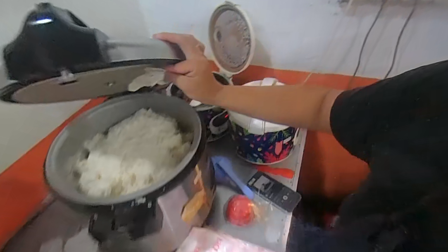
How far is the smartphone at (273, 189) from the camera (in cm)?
80.4
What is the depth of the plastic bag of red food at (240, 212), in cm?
74.2
